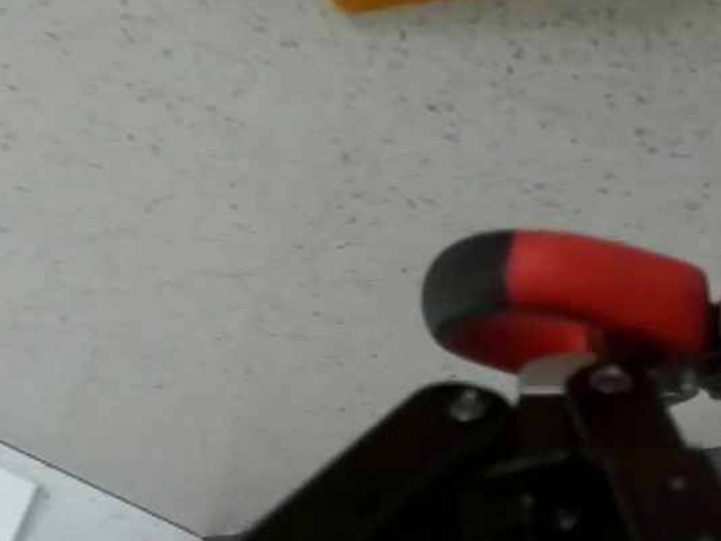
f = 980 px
1. Hey, which is nearer the camera, the surface at (696, 314) or the surface at (267, 137)?
The surface at (696, 314)
2. Hey, which is nearer the camera, the surface at (124, 163) or the surface at (451, 102)?
The surface at (451, 102)
3. Hey, which is nearer the camera, the surface at (565, 314) or the surface at (156, 204)?
The surface at (565, 314)
4. Estimate how far from the lens the surface at (477, 400) is. Give it in meters.
0.116 m
5. what is distance between the surface at (477, 400) and the surface at (124, 163)
Give it in meters.
0.237 m
